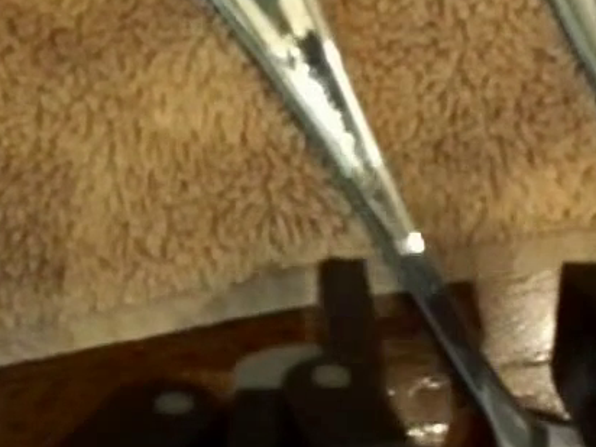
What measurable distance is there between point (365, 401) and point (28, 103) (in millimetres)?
79

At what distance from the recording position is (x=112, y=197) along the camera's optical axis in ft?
0.565

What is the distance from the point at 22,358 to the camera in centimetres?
17.2

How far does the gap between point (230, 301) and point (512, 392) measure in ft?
0.181

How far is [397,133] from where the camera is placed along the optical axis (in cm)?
18.4

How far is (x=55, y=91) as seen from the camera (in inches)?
6.65

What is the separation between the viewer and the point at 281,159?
0.179m

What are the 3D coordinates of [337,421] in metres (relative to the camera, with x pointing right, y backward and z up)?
(0.004, -0.118, -0.022)

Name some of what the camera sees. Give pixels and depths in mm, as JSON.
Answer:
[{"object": "silver spoon", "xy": [318, 75], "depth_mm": 179}]

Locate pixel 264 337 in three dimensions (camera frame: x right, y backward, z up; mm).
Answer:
(-6, -183, -20)

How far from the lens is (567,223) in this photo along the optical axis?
192 mm

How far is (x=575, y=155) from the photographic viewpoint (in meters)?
0.191

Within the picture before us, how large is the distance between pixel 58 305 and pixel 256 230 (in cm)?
3.5

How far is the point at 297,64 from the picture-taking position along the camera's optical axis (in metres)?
0.178
